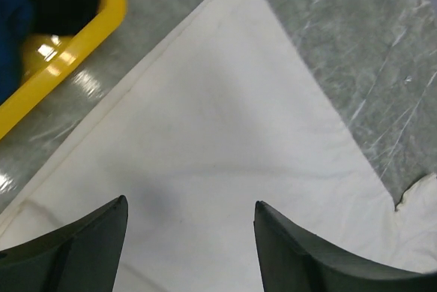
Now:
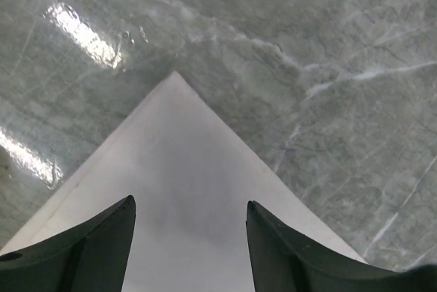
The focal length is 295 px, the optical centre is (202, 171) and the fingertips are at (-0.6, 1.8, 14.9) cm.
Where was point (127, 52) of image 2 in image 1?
out of view
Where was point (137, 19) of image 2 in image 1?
out of view
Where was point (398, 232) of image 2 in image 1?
[366, 115]
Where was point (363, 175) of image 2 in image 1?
[345, 66]
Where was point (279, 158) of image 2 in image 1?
[298, 43]
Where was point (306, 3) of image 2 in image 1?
out of view
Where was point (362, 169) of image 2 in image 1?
[344, 61]
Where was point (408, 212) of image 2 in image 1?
[371, 100]
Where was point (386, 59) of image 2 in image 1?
out of view
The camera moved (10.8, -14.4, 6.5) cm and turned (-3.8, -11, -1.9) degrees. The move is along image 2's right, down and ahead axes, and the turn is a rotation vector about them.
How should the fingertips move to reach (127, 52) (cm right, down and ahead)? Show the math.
In image 1: out of view, so can't triangulate
Estimated depth: about 16.9 cm
Right of the camera = (x - centre x) * depth / focal length = (127 - 202) * 16.9 / 295 = -4.3 cm
Down from the camera = (y - centre y) * depth / focal length = (52 - 171) * 16.9 / 295 = -6.8 cm
Offset = (right, down, depth) - fingertips = (-4.3, -6.8, 16.9) - (-0.6, 1.8, 14.9) = (-3.7, -8.6, 2.0) cm
Between the fingers? no
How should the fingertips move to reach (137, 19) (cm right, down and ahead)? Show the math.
In image 1: out of view, so can't triangulate
Estimated depth: about 16.6 cm
Right of the camera = (x - centre x) * depth / focal length = (137 - 202) * 16.6 / 295 = -3.7 cm
Down from the camera = (y - centre y) * depth / focal length = (19 - 171) * 16.6 / 295 = -8.6 cm
Offset = (right, down, depth) - fingertips = (-3.7, -8.6, 16.6) - (-0.6, 1.8, 14.9) = (-3.1, -10.4, 1.7) cm
Between the fingers? no
